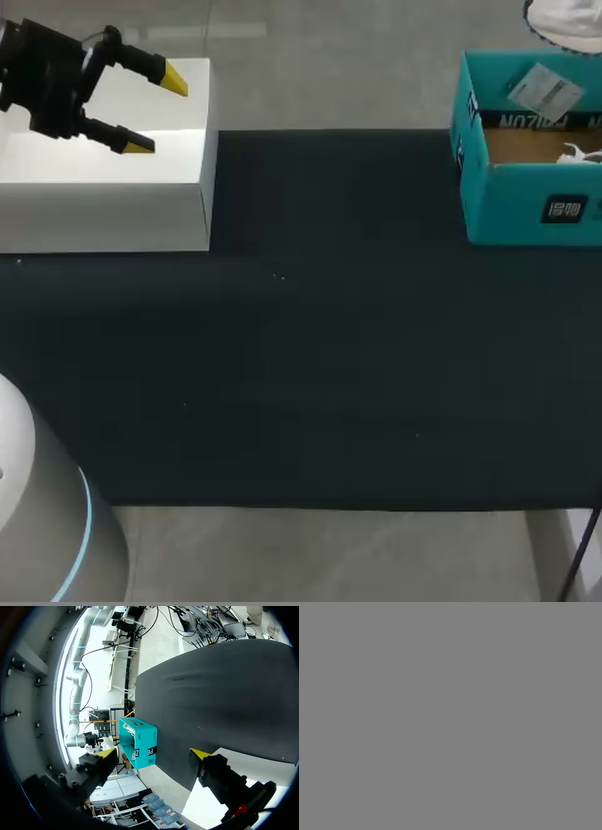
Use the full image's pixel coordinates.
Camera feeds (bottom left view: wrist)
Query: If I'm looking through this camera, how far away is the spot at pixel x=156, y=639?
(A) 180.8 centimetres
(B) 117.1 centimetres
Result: (A) 180.8 centimetres
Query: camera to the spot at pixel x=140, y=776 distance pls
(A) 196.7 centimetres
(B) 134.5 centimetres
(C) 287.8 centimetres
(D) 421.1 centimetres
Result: (C) 287.8 centimetres
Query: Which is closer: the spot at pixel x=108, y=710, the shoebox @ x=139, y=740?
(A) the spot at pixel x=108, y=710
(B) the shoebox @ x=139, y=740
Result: (B) the shoebox @ x=139, y=740
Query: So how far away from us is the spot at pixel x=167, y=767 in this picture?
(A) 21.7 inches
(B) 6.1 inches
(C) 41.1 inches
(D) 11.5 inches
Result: (A) 21.7 inches
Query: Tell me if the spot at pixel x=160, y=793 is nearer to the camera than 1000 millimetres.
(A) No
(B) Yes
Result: (A) No
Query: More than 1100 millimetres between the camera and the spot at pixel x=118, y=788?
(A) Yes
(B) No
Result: (A) Yes
